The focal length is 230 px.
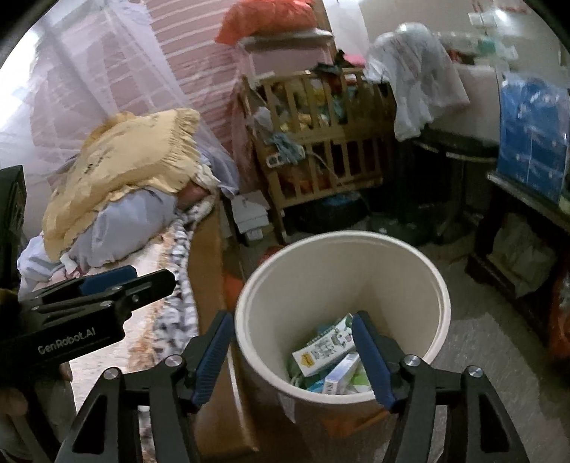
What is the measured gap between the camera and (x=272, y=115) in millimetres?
894

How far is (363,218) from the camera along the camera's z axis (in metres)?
1.216

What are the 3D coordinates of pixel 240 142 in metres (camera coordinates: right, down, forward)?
(-0.295, -0.604, 1.457)

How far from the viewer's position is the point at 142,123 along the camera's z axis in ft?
1.789

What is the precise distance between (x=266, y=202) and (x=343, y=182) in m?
0.418

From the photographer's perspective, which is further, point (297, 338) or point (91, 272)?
point (91, 272)

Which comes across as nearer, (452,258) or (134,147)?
(134,147)

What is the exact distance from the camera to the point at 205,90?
1.326m

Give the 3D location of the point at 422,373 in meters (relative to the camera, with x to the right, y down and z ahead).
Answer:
(0.050, 0.050, 0.060)

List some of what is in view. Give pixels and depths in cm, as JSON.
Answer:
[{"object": "white medicine box", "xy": [340, 372], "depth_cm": 24.5}, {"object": "white-green milk carton", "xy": [323, 344], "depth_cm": 32.8}]

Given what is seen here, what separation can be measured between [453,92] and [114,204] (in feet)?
3.856

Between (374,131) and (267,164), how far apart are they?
1.851 ft

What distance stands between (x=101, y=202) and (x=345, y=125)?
1012mm

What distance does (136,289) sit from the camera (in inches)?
4.64

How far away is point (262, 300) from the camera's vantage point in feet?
1.046

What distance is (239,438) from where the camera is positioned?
13.4 cm

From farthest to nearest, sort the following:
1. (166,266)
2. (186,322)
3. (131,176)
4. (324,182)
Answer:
(324,182)
(131,176)
(166,266)
(186,322)

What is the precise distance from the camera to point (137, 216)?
461 mm
